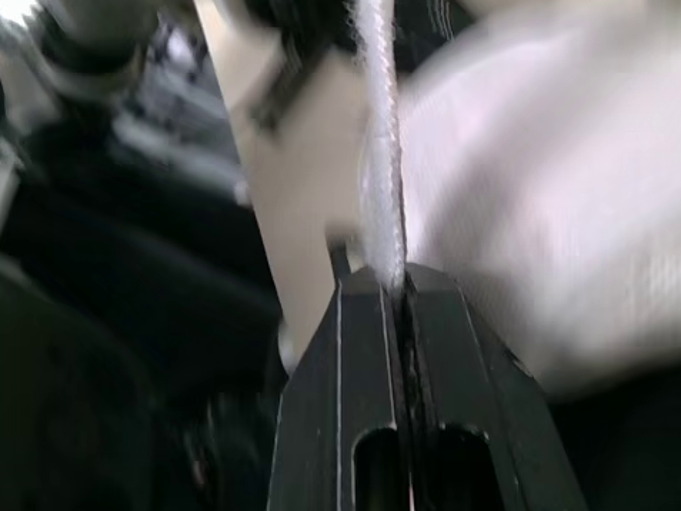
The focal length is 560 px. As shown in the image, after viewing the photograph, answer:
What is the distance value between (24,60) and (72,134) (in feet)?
0.172

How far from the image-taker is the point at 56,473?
0.227 metres

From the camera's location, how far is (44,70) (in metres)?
0.321

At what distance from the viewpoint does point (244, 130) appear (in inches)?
13.93

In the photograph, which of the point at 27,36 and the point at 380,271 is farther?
the point at 27,36

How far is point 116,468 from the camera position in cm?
24.9

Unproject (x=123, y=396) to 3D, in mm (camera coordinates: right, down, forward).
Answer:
(-105, 68, 275)

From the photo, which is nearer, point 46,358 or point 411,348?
point 411,348

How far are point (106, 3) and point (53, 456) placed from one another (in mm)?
210

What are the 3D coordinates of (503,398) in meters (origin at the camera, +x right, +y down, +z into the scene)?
(0.019, 0.017, 0.064)

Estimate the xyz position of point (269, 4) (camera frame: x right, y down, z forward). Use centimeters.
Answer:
(-2.7, -9.5, 20.8)

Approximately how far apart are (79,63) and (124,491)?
0.229 meters

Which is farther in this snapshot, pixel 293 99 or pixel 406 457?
pixel 293 99

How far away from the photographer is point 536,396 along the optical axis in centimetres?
6.5

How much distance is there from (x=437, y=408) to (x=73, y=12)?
295 millimetres

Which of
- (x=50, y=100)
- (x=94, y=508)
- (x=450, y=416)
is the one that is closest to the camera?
(x=450, y=416)

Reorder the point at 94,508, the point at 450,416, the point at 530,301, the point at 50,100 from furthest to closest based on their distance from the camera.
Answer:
the point at 50,100 → the point at 94,508 → the point at 530,301 → the point at 450,416

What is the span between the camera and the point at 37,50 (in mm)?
311

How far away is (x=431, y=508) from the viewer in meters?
0.062

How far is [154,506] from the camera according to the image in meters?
0.259

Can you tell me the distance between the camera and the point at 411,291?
0.259 ft

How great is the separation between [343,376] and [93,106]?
0.335 m
